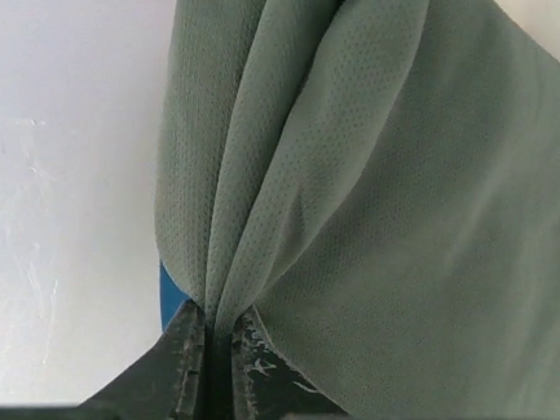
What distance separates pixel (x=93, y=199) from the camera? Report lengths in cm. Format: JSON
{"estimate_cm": 48.4}
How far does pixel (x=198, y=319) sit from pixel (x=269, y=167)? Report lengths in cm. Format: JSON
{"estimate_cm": 3.8}
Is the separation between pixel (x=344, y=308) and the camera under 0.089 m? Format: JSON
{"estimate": false}
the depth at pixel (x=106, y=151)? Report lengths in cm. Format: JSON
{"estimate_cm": 48.5}
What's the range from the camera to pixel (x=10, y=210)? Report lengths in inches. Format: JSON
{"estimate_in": 17.1}
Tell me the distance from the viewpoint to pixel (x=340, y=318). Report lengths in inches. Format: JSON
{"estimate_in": 6.7}
